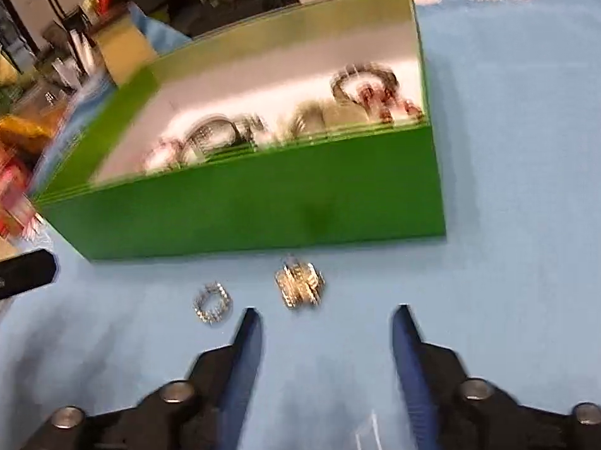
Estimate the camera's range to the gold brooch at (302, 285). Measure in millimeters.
186
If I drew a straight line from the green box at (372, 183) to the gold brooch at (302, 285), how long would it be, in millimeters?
60
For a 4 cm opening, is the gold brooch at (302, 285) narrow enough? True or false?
True.
